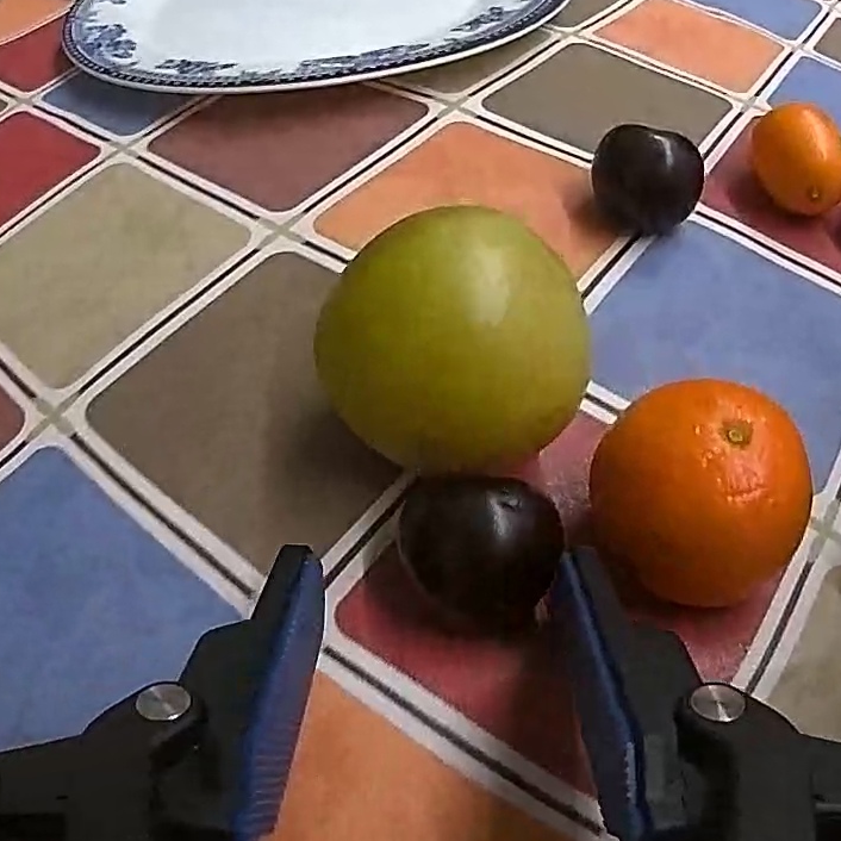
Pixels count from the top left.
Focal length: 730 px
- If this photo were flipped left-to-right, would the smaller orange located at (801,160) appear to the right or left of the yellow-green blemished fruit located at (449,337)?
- Left.
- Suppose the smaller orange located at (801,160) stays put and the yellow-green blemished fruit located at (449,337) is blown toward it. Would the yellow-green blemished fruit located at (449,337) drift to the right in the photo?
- Yes.
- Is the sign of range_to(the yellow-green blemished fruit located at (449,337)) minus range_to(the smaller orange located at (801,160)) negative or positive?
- Negative.
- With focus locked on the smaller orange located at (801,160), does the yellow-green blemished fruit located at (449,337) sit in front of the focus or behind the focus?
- In front of the focus.
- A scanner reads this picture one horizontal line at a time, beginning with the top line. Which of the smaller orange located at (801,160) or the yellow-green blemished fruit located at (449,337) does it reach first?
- The smaller orange.
